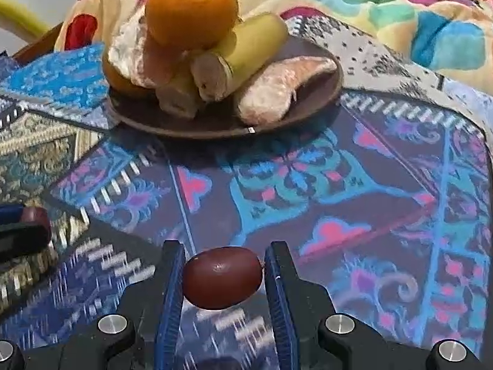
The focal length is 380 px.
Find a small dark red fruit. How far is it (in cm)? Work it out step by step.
Position in the image: (219, 276)
Opposite edges: (222, 247), (222, 309)
Apparent size = 309 - 247 = 62 px
True size ≈ 1.9 cm
Distance from the camera = focal length * true size / apparent size = 380 * 1.9 / 62 = 11.6 cm
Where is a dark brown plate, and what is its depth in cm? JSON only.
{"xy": [216, 121], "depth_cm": 26.4}
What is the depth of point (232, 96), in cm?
26.2
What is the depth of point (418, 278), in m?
0.162
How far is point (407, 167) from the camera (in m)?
0.223
